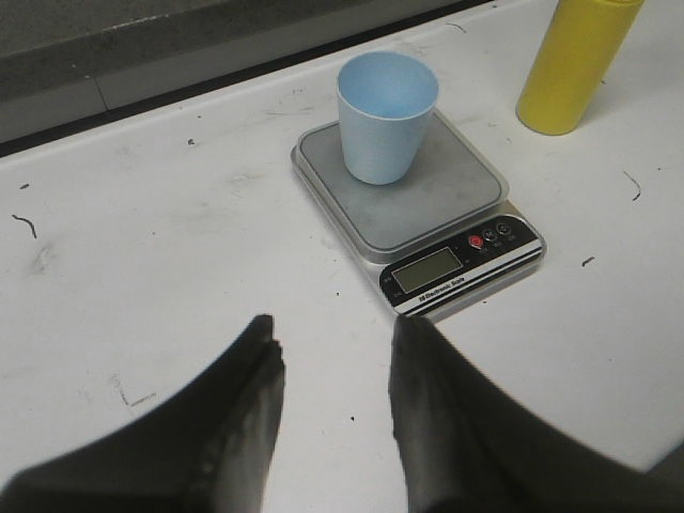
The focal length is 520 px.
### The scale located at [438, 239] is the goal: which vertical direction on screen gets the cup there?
down

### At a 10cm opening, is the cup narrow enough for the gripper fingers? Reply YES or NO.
YES

